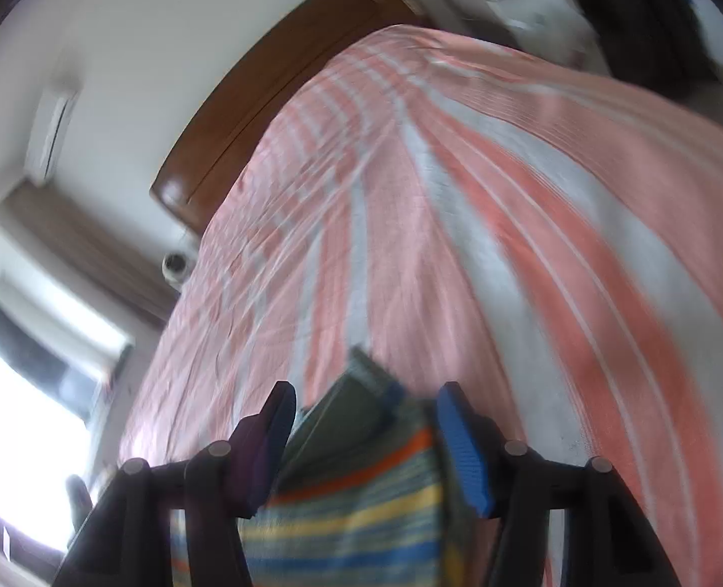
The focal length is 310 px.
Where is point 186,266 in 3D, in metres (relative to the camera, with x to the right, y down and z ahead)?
(-1.195, -0.201, 1.898)

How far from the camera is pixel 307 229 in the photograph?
1.658ft

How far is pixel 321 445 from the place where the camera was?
0.175m

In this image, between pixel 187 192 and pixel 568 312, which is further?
pixel 187 192

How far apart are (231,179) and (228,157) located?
0.122 metres

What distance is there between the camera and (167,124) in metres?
1.374

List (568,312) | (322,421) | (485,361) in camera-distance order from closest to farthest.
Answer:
(568,312) → (485,361) → (322,421)

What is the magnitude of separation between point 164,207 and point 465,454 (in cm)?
206.3

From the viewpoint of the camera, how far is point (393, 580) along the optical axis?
4.06 inches

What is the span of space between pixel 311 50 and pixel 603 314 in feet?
5.110

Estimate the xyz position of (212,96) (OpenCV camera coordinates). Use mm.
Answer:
(-760, -1030, 1243)

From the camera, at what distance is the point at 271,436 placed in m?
0.090

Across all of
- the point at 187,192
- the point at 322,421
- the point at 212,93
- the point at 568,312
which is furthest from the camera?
the point at 187,192

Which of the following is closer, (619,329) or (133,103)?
(619,329)

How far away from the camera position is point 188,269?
189.3 centimetres

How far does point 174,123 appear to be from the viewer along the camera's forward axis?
1.378 meters

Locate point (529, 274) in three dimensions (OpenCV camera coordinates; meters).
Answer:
(0.091, -0.012, 0.153)

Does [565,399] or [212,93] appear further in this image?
[212,93]

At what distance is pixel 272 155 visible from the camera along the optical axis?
1.179m

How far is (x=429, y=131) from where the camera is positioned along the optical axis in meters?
0.390

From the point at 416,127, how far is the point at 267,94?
3.918ft

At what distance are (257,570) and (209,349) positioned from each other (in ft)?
1.388

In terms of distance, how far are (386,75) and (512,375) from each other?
3.661ft
